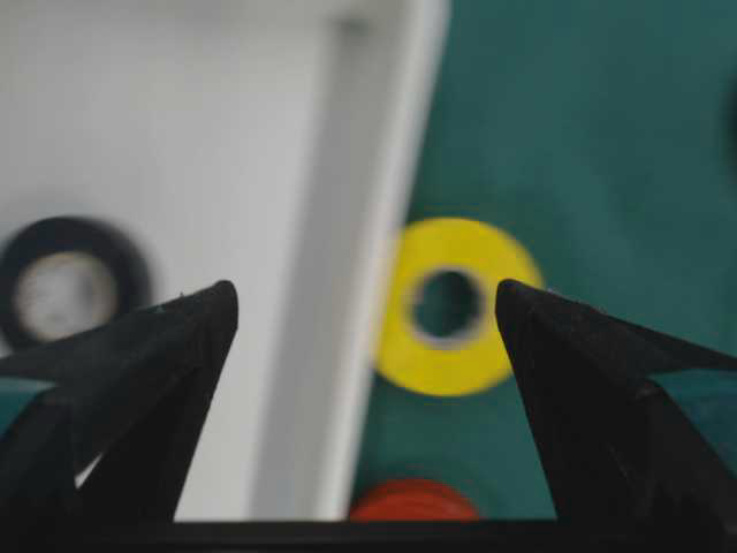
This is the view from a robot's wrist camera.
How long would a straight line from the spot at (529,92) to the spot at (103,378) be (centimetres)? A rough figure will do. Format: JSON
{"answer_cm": 26}
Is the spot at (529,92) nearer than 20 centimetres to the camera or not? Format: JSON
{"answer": false}
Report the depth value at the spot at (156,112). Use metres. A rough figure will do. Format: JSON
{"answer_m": 0.32}
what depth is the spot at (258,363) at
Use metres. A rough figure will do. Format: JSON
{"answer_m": 0.33}
